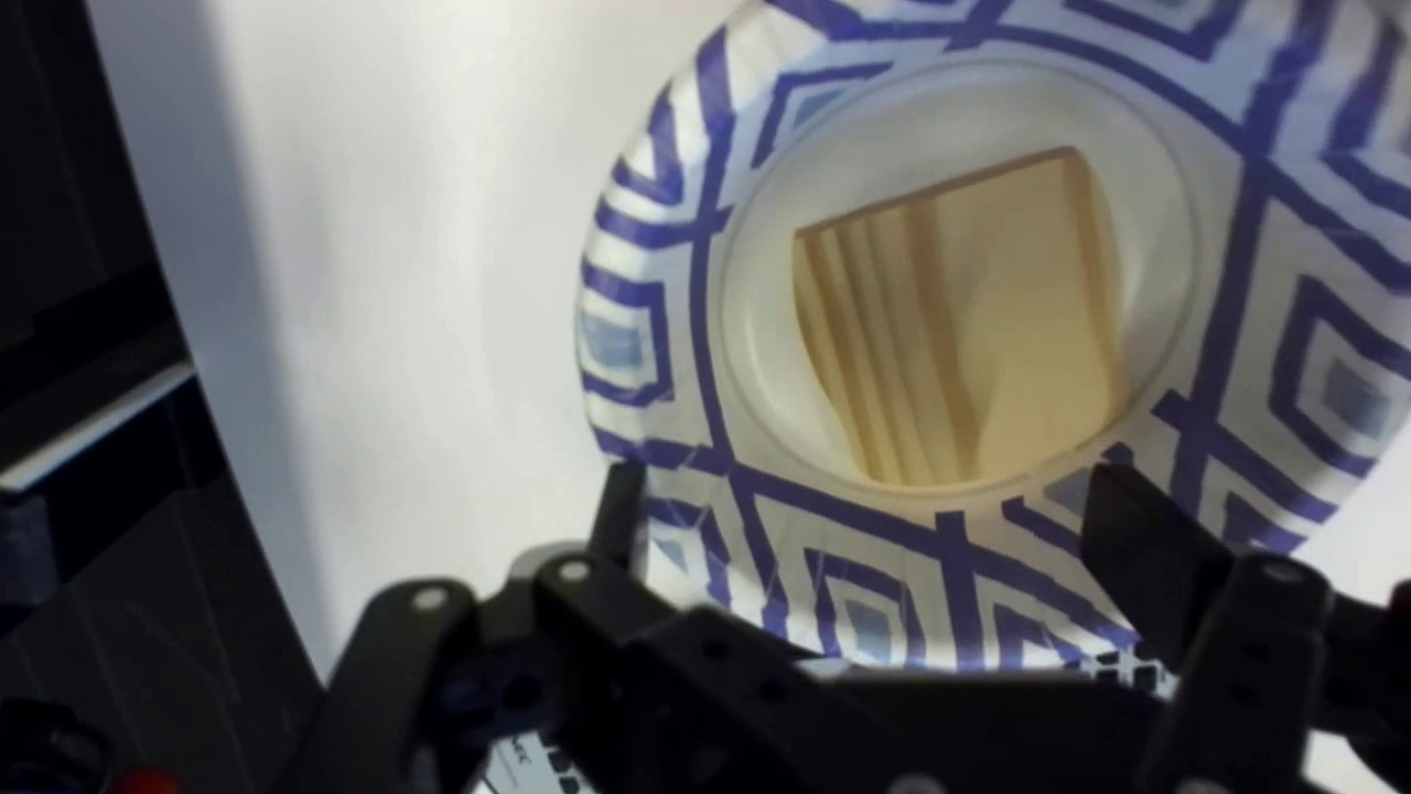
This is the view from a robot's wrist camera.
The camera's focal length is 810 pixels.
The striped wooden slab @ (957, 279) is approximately 0.063 metres in width.
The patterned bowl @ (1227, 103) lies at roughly 0.135 metres from the camera.
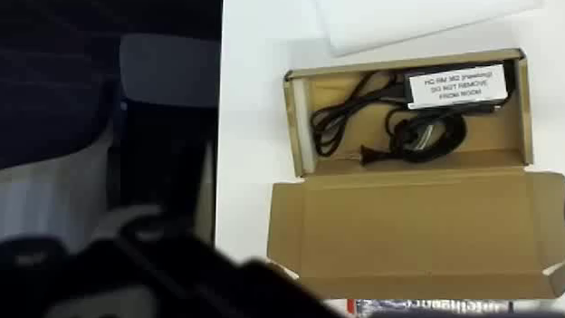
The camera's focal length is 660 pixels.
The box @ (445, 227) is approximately 0.269 metres in width.
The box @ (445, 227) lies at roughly 0.679 metres from the camera.
